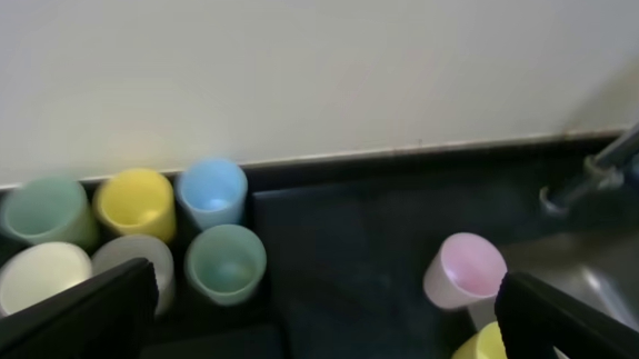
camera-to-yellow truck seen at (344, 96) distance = No yellow truck in view
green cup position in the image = (227, 262)
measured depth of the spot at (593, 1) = 17 inches
